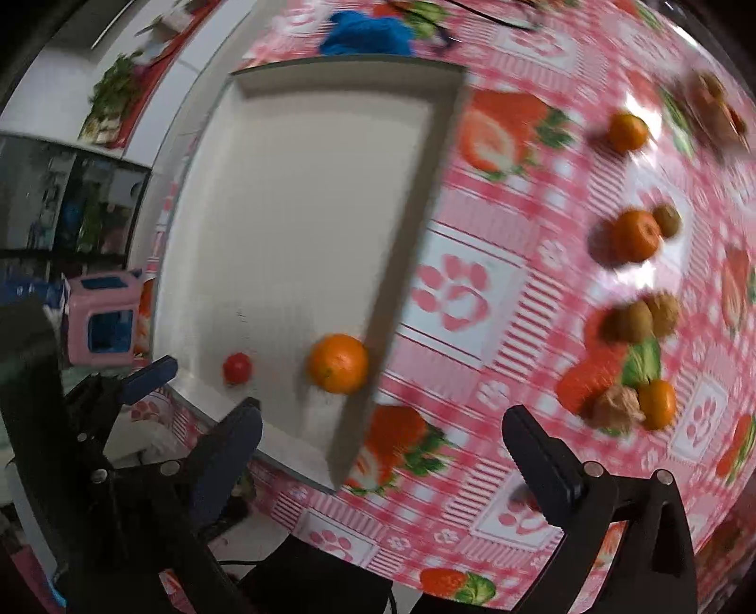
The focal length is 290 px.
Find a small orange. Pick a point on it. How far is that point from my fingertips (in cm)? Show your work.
Where the fingertips would meet: pixel (383, 402), depth ~ 12.9 cm
Small orange: pixel (337, 363), depth ~ 16.3 cm
Ahead = object depth - fingertip depth = 16.3 - 12.9 = 3.4 cm
Right of the fingertips ~ -2.6 cm
Down from the fingertips ~ -1.3 cm
Distance = sqrt(ahead**2 + right**2 + down**2) = sqrt(3.4**2 + (-2.6)**2 + (-1.3)**2) = 4.5 cm
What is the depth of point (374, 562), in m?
0.200
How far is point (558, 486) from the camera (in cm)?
6.0
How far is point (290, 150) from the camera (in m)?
0.192
